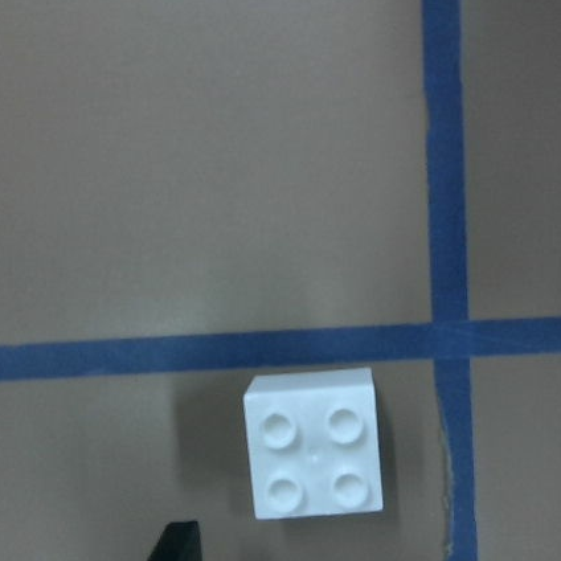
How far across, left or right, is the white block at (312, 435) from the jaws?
left: 1.8 centimetres
